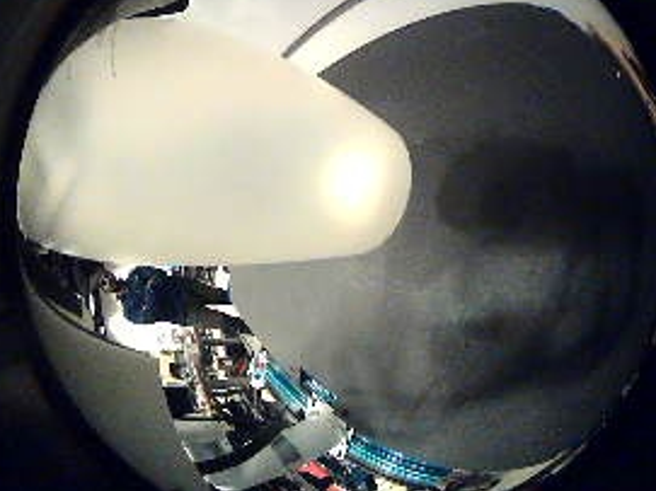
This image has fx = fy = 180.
depth of the spot at pixel (257, 291)
Use centimeters.
Answer:
48.0 centimeters.
What depth would a depth sensor at the camera report for the spot at pixel (274, 289) (centimeters)?
Answer:
It's roughly 41.9 centimeters from the lens.
Say which is more distant from the camera: the spot at pixel (417, 276) or the spot at pixel (347, 349).
Answer:
It's the spot at pixel (347, 349).
the depth at the spot at pixel (417, 126) (centimeters)?
Answer:
About 21.7 centimeters from the camera.
Camera distance of the spot at pixel (427, 221) (centimeters)?
Answer:
That's 20.2 centimeters.
Please report the distance between the lens and the spot at pixel (371, 61). Use centimeters.
Answer:
30.7 centimeters from the camera.
What's the straight distance from the spot at pixel (274, 289) over to the spot at pixel (347, 349) (centimeters)?
Answer:
~22.6 centimeters
how far between the spot at pixel (417, 126) and the spot at pixel (427, 221)
Use centimeters.
Answer:
They're about 15.1 centimeters apart.
